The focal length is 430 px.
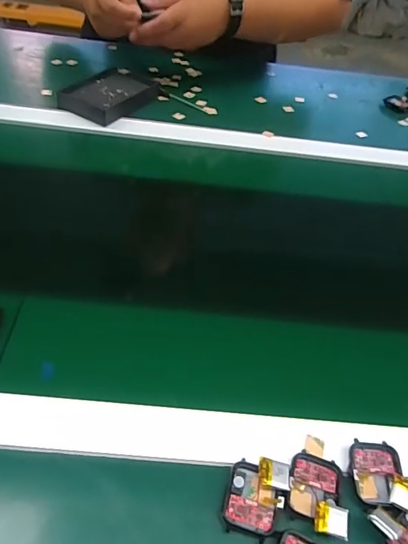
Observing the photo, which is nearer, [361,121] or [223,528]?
[223,528]

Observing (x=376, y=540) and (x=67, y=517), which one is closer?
(x=376, y=540)

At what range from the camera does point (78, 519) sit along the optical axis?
1.851 feet

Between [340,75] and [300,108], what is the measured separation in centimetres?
21.4

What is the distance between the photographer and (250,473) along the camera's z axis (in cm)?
29.8

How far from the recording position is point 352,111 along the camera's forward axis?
75.9 centimetres

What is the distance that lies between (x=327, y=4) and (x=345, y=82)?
0.497 feet

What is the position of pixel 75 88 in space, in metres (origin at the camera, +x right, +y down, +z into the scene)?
(-0.191, -0.271, 0.640)

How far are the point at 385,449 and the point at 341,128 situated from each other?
546 mm

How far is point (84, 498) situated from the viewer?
1.886ft

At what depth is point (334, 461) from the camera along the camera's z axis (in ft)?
1.022

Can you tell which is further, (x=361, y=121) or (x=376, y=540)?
(x=361, y=121)

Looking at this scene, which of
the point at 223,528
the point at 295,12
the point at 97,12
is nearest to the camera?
the point at 223,528

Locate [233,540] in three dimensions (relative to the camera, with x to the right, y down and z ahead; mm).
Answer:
(19, 176, 272)

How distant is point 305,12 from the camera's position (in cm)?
73.6

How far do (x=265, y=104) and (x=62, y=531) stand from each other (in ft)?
2.344

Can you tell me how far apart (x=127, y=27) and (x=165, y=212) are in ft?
1.669

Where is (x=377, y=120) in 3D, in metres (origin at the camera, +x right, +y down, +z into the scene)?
(0.296, -0.259, 0.746)

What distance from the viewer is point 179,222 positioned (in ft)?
3.678

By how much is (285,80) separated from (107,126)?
378mm

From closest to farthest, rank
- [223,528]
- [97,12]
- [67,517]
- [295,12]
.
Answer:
1. [223,528]
2. [67,517]
3. [97,12]
4. [295,12]

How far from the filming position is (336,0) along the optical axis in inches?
29.45

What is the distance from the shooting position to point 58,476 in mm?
552
